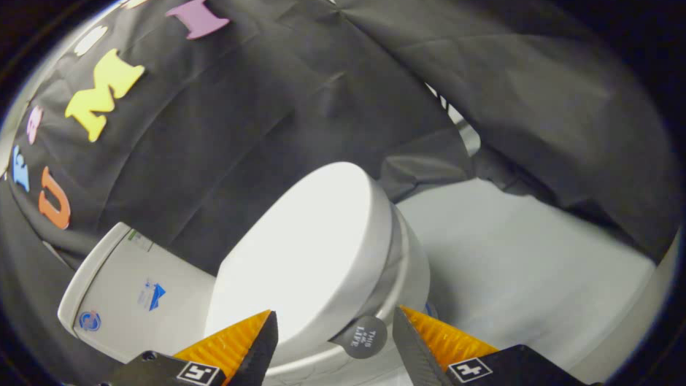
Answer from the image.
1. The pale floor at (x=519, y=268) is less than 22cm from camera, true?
No
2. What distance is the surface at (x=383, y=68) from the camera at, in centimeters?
Roughly 71.6cm from the viewpoint.
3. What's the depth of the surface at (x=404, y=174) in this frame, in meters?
The camera is 1.003m from the surface at (x=404, y=174).
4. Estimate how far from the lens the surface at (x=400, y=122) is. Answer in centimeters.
I'd say 87.4cm.
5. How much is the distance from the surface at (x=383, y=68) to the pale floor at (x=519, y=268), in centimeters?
Around 83.1cm, point to point.
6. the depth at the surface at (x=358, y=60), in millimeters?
It's roughly 707mm from the lens.
